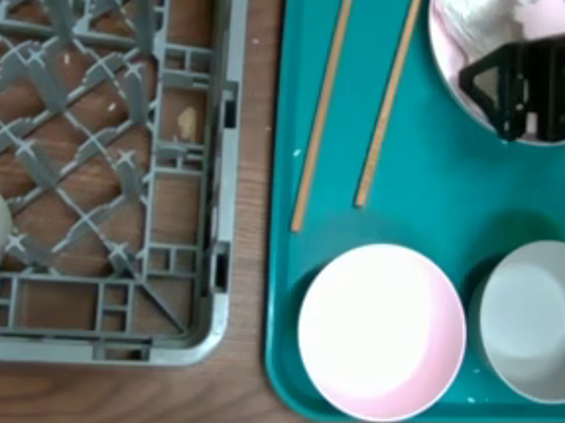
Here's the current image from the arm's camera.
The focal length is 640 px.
Q1. Splitting the image down the middle, would the right piece hold less or more of the pink bowl at (382, 337) than the left piece?
A1. more

Q2. In a right-to-left scan of the image, is the teal tray at (475, 193) met before or after the midpoint?
A2. before

